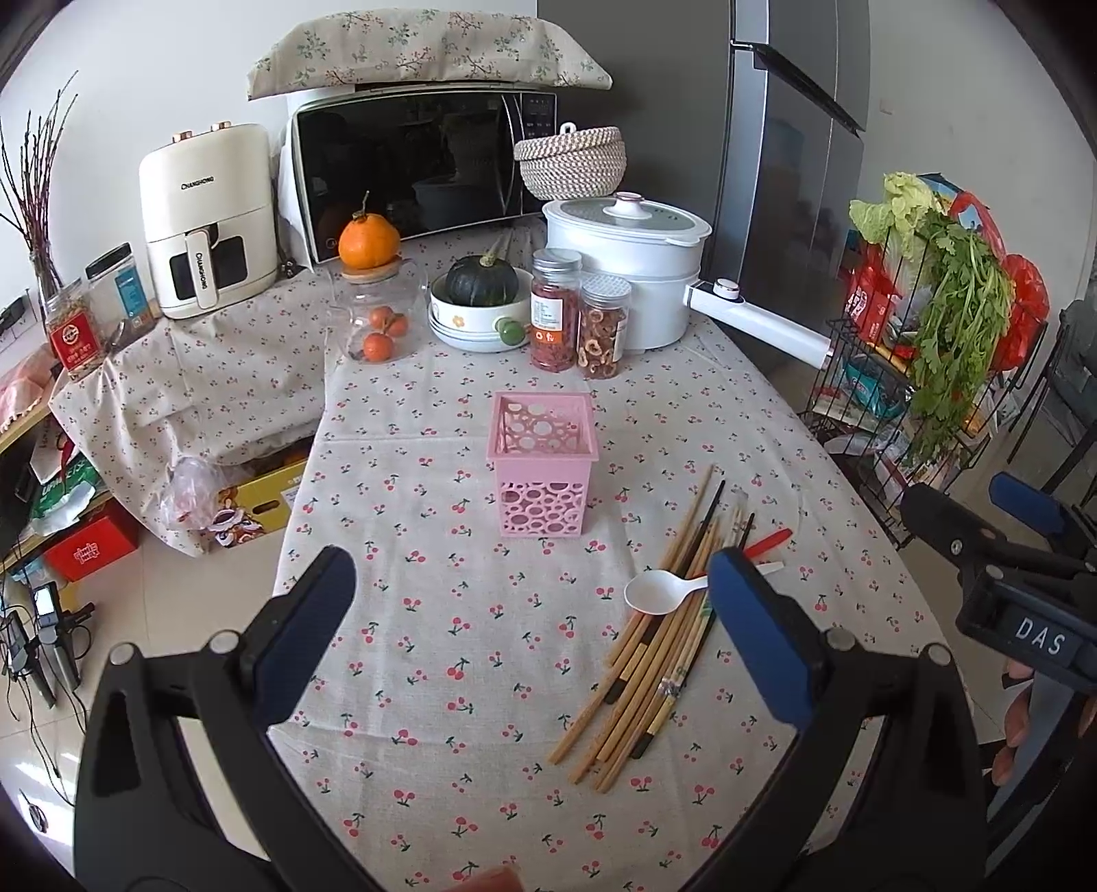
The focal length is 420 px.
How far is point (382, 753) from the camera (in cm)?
20.6
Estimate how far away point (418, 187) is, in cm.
56.8
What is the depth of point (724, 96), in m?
0.490
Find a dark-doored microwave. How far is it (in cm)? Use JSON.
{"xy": [428, 153], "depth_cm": 53.8}
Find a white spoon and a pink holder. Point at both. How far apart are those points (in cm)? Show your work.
White spoon: pixel (657, 593), depth ≈ 29.4 cm
Pink holder: pixel (557, 456), depth ≈ 28.7 cm
Difference in the image plane ≈ 13.1 cm
Depth difference = 29.4 - 28.7 = 0.7 cm
Total distance = √(difference in the image plane² + depth difference²) = √(13.1² + 0.7²) = 13.1 cm
